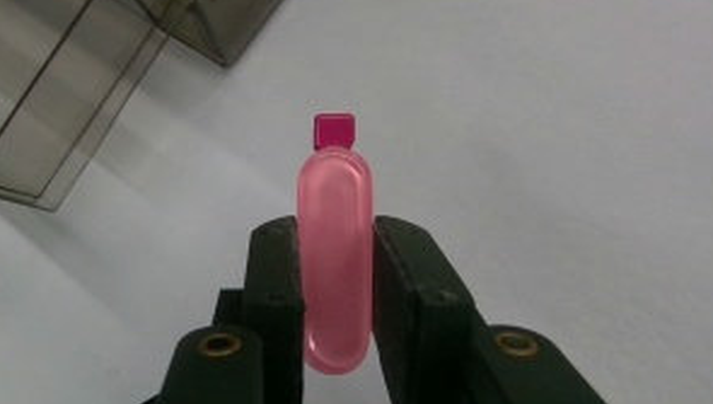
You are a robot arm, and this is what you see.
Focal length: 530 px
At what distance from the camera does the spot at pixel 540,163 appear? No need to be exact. 18 cm
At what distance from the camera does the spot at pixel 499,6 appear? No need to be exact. 19 cm
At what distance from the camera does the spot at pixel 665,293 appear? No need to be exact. 17 cm
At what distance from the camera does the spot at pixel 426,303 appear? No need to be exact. 7 cm
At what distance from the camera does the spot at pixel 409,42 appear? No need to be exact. 19 cm
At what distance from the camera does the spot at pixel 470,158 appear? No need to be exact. 18 cm
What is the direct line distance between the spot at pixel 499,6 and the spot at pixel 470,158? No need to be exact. 6 cm
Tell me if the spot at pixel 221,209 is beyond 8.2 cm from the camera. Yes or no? yes
